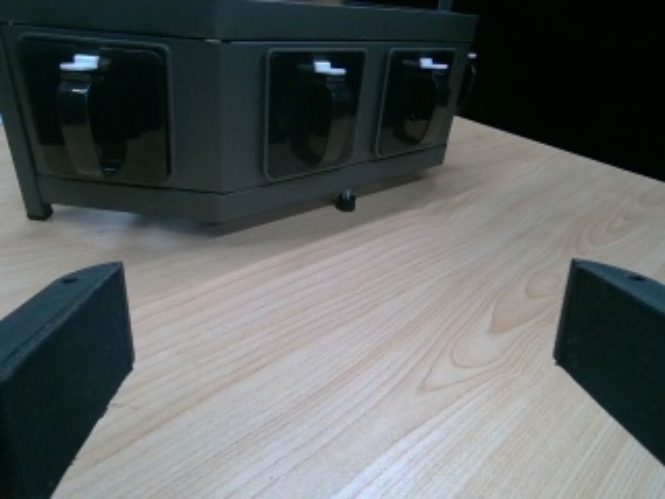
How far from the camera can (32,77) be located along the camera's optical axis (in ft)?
0.799

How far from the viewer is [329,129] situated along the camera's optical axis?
0.305 metres

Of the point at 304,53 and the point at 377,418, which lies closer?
the point at 377,418

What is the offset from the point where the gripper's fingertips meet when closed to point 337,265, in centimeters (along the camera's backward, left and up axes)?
(-21.1, -0.3, -0.4)

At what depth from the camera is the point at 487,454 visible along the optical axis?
0.671ft

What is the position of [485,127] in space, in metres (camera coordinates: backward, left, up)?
(-0.811, -0.265, 0.212)

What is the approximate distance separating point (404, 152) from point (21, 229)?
315 mm

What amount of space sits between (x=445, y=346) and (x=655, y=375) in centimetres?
18.8

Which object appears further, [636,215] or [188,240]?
[636,215]

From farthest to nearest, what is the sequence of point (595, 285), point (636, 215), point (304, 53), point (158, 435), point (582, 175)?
point (582, 175), point (636, 215), point (304, 53), point (158, 435), point (595, 285)

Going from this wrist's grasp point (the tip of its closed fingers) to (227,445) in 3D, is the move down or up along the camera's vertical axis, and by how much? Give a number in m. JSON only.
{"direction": "down", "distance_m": 0.074}

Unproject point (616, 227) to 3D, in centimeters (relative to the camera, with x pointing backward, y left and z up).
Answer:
(-48.0, -28.6, 2.2)

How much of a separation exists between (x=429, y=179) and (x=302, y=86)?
0.858 ft

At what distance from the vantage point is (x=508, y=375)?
0.253 meters

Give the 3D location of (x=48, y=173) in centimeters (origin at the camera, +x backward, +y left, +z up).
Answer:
(-28.5, 18.9, 5.1)

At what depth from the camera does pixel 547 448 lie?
214 millimetres

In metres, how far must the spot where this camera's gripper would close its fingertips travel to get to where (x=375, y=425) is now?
0.119

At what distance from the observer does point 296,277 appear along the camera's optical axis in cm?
30.2

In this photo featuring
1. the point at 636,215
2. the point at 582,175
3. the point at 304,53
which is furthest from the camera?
the point at 582,175

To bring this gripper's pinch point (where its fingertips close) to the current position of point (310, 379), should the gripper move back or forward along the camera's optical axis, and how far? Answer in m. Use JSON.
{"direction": "forward", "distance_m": 0.110}

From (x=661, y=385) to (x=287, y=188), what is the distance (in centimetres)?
28.1

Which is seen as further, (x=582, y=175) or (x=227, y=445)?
(x=582, y=175)

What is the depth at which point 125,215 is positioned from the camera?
0.337m

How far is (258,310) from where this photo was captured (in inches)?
10.40

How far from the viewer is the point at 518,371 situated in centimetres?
25.8

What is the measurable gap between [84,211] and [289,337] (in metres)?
0.202

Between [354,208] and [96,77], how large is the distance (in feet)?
0.775
